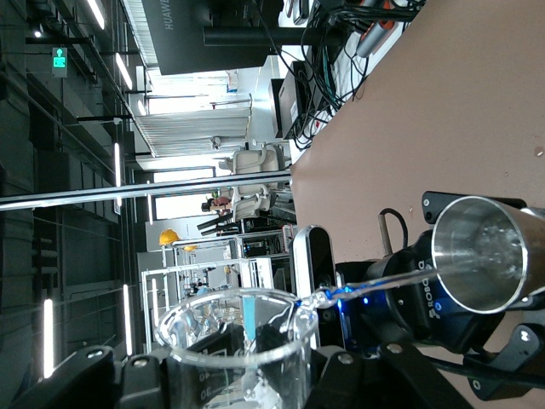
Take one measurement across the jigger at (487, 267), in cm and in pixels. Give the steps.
Real size ≈ 5.1 cm
Endpoints: (487, 198), (487, 313)
Size in the image = 313 − 198 = 115 px
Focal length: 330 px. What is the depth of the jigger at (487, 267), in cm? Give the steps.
Distance = focal length × real size / size in the image = 330 × 5.1 / 115 = 14.6 cm
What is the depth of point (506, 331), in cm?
39.8
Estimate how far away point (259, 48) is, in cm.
91.0
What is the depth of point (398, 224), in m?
0.621
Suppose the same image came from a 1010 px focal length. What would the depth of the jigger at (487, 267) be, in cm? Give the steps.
Distance = focal length × real size / size in the image = 1010 × 5.1 / 115 = 44.8 cm
